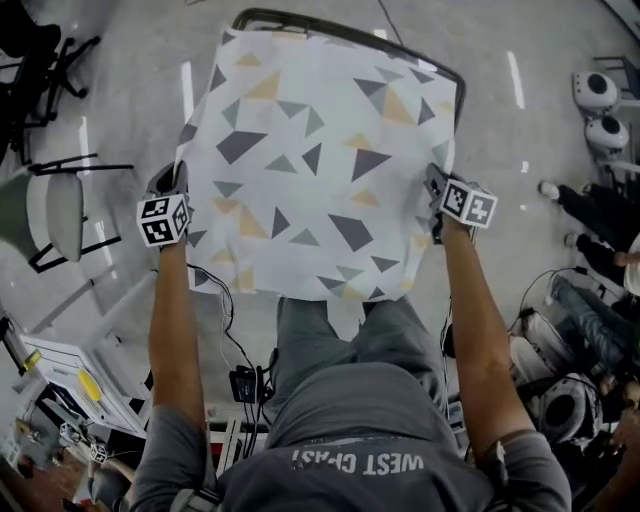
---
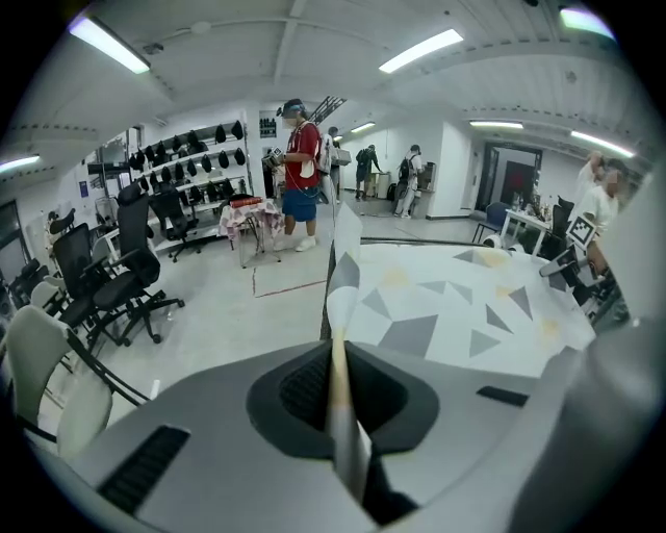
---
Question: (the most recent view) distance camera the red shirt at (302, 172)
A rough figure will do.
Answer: 1.4 m

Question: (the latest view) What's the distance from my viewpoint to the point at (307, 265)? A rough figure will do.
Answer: 1.7 m

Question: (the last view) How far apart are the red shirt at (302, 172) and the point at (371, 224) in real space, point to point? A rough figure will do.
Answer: 1.9 m

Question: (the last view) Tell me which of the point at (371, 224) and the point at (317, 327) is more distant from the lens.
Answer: the point at (371, 224)

